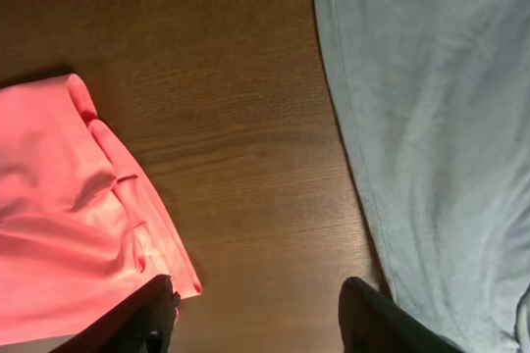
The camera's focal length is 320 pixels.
1. Distance the end effector must still advance to draw level with the pink cloth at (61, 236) (cm)?
12.6
2. is the gripper right of the pink cloth
Yes
